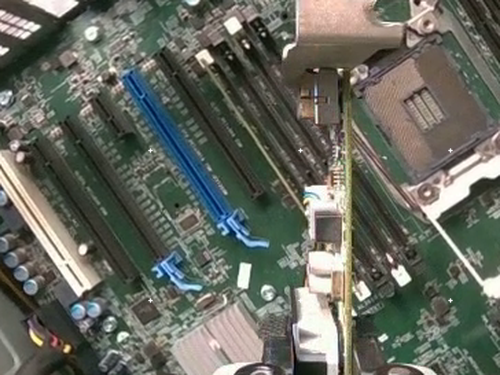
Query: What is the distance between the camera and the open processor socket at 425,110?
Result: Roughly 26.9 cm.
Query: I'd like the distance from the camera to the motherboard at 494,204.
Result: Roughly 27.2 cm.
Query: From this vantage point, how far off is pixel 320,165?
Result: Roughly 27.7 cm.
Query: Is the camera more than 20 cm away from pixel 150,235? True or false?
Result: True.
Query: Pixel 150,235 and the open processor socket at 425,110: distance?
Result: Roughly 15.6 cm.
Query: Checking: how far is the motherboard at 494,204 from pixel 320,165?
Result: Roughly 9.3 cm.
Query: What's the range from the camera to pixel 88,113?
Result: Roughly 29.2 cm.
